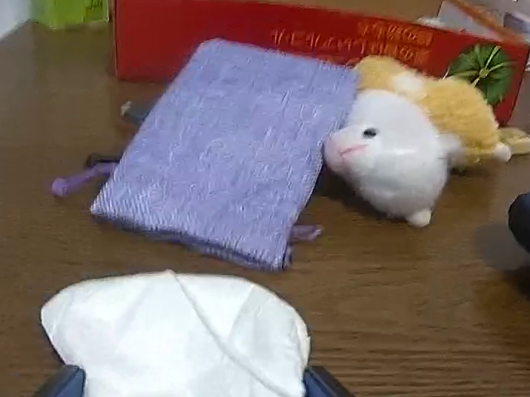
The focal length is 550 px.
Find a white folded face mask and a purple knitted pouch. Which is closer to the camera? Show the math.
White folded face mask: pixel (192, 358), depth ≈ 14.8 cm
Purple knitted pouch: pixel (226, 149), depth ≈ 25.8 cm
Comparison: 14.8 < 25.8
Answer: white folded face mask
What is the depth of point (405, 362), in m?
0.19
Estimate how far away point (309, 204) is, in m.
0.27
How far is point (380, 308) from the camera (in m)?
0.21
